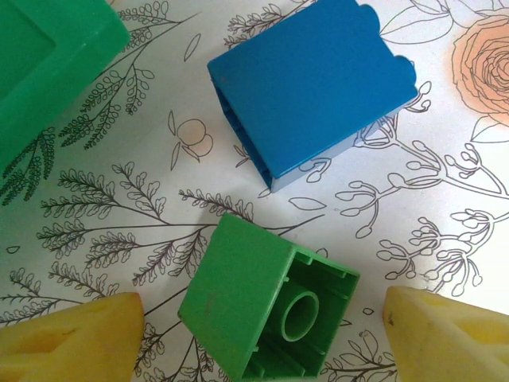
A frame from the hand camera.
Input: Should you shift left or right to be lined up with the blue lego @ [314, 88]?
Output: right
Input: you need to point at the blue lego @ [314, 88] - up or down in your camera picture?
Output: up
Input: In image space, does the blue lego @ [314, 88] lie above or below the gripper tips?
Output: above
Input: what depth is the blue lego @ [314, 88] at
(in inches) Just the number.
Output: 3
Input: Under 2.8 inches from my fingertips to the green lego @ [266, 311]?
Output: yes
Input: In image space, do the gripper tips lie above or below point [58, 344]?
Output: above
